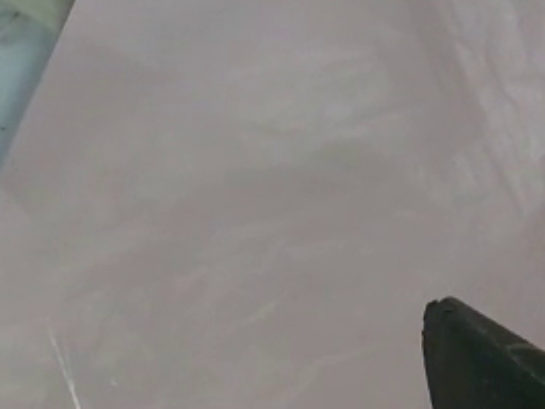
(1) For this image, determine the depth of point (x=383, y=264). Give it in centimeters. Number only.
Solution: 32.2
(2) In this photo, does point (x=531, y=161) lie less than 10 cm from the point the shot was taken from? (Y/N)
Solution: N
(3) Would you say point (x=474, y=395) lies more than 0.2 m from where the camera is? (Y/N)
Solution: N
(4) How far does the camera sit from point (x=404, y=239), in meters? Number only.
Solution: 0.320
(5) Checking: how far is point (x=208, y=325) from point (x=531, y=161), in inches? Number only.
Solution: 5.6
